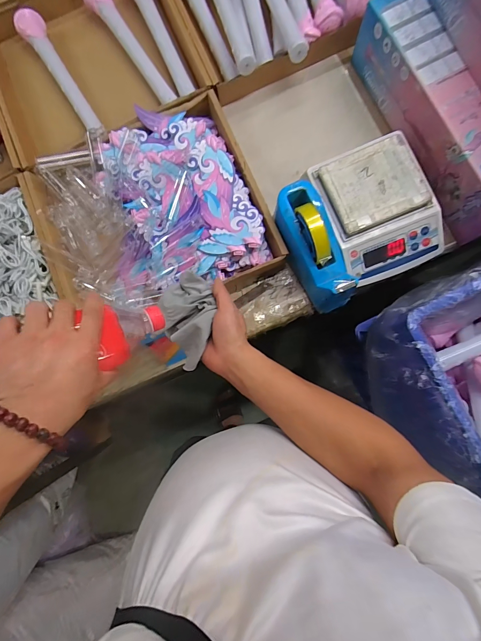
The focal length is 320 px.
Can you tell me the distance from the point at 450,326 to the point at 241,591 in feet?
1.782

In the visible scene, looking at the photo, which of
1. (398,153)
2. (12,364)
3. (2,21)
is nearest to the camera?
(12,364)

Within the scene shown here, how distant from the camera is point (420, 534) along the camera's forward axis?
0.238 m

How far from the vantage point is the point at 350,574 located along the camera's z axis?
0.199 m

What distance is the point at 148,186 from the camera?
568mm

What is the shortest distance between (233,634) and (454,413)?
0.412m

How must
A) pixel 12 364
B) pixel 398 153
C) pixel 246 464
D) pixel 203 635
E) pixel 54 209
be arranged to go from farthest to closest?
pixel 54 209, pixel 398 153, pixel 246 464, pixel 12 364, pixel 203 635

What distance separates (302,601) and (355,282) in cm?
38.2

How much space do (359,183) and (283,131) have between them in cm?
21.2

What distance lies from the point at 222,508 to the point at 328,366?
2.704ft

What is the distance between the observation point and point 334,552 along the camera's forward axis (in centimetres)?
21.5

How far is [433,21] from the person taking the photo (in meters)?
0.501

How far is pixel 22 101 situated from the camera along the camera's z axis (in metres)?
0.662

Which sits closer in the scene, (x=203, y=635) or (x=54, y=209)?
(x=203, y=635)

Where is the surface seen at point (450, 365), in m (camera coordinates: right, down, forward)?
(0.325, 0.070, 0.492)

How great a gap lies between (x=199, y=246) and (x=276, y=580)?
18.12 inches

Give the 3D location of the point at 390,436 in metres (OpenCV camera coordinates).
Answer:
(0.161, 0.124, 0.342)

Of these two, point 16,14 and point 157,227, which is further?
point 16,14

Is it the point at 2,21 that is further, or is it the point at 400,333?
the point at 2,21

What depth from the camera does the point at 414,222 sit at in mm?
528

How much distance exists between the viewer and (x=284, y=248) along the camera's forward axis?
536 mm

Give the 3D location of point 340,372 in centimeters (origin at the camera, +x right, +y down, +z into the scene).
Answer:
(31.7, 16.4, 101.0)

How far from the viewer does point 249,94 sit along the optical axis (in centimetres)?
62.9
